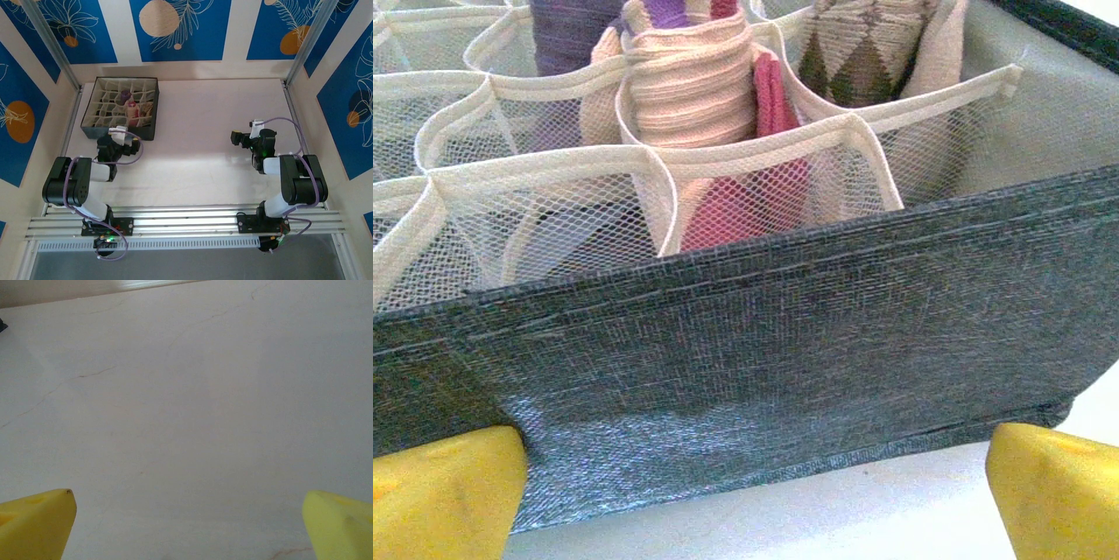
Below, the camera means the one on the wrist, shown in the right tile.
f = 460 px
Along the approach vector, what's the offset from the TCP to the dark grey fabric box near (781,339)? About 7 millimeters.
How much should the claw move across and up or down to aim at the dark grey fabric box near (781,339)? The offset is 5 millimeters right and 22 millimeters up.
